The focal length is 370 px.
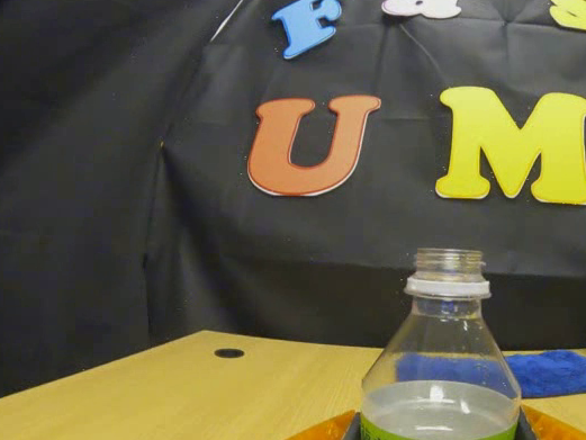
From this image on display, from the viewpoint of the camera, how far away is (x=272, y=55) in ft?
2.927

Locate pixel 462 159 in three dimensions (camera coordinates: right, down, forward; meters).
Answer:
(0.309, -0.138, 0.608)

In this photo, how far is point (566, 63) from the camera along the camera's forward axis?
57.0cm

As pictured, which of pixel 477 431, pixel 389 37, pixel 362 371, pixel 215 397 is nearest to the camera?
pixel 477 431

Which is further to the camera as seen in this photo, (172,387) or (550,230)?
(550,230)

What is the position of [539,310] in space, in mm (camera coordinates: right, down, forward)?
(438, 183, 510)

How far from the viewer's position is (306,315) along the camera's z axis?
0.680m

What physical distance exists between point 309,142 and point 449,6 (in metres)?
0.553

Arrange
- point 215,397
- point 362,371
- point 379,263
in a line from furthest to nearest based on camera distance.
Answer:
point 379,263 → point 362,371 → point 215,397

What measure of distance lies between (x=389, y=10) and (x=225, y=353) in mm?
968

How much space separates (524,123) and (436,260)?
0.660 meters

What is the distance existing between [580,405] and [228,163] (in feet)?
2.716

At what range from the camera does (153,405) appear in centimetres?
33.6

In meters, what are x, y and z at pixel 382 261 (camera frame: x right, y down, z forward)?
(0.162, 0.086, 0.626)

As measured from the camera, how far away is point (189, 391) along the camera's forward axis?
0.390 metres

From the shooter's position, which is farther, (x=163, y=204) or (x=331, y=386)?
(x=163, y=204)

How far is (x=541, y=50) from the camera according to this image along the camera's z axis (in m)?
0.597

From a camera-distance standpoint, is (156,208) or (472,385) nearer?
(472,385)

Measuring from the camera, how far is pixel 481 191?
1.909ft

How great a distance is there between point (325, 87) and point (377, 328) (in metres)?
0.616

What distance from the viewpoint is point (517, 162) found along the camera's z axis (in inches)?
22.29

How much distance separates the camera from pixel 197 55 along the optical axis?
934 millimetres

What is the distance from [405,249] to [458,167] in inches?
8.04
